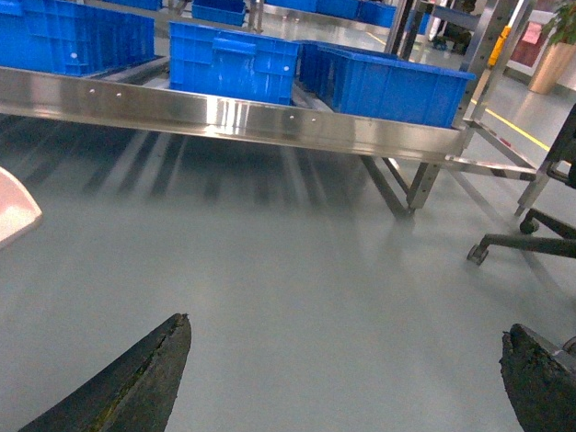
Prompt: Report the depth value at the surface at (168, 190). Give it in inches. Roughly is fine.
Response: ~50 in

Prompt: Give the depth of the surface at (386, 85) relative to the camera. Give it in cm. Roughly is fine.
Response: ~100 cm

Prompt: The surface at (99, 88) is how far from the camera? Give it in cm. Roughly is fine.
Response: ~86 cm

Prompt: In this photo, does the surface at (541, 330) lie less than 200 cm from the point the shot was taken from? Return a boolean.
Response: true

